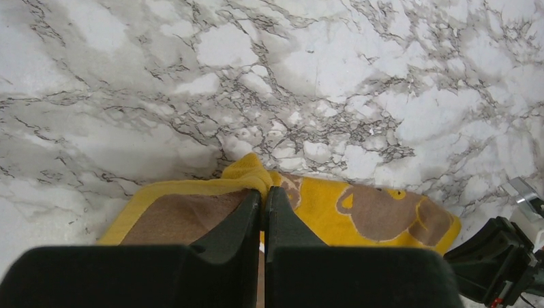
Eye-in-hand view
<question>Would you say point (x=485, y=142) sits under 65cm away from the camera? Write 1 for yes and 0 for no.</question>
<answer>1</answer>
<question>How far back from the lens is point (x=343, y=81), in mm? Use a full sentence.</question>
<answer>Point (x=343, y=81) appears at a camera distance of 337mm.</answer>
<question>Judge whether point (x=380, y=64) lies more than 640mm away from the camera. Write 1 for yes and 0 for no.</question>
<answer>0</answer>
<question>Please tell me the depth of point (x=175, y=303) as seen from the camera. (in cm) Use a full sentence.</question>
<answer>Point (x=175, y=303) sits 3.2cm from the camera.</answer>
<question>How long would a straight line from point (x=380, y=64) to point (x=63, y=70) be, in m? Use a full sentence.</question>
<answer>The 3D distance between point (x=380, y=64) and point (x=63, y=70) comes to 0.321m.</answer>
